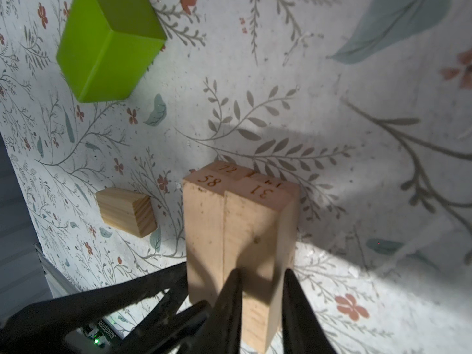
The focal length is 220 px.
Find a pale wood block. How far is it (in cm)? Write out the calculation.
Location: (125, 207)
Edges: (121, 229), (131, 191)
Apparent size = √((131 − 121)² + (229 − 191)²) = 39 px
Actual size ≈ 3.2 cm
Distance from the camera = focal length × actual size / apparent size = 220 × 3.2 / 39 = 18.1 cm
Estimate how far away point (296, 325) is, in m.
0.068
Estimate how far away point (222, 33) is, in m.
0.101
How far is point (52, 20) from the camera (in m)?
0.179
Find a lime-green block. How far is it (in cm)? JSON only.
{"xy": [114, 37], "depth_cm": 9.8}
